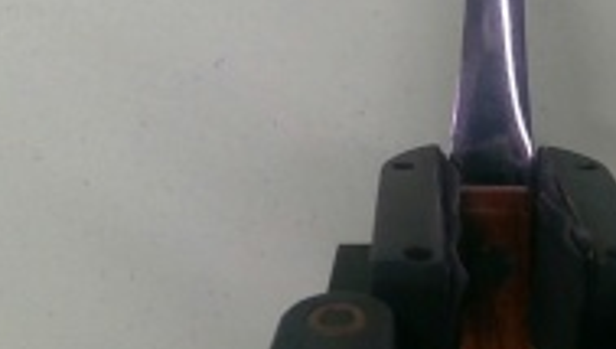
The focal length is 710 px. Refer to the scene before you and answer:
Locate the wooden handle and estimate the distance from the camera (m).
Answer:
[490, 246], 0.087 m

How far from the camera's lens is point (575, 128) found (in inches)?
4.51

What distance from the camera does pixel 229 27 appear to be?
13.1cm

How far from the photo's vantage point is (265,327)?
0.141 m

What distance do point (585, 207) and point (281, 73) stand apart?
0.068 metres

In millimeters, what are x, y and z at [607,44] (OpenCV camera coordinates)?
(50, -22, 111)

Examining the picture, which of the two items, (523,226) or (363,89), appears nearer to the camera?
(523,226)

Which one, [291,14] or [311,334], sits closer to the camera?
[311,334]

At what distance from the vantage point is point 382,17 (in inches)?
4.79

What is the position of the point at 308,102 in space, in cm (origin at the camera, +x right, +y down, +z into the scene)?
(0.1, -1.3, 12.9)

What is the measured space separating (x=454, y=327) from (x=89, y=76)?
0.314ft

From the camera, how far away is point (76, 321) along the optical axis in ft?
0.506

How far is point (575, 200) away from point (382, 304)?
2.6 centimetres

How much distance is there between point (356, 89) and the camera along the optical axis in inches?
4.94

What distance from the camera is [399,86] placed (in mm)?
123

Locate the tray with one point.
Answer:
(70,17)

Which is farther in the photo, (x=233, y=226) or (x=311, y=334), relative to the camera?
(x=233, y=226)

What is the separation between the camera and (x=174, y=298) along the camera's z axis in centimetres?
14.6
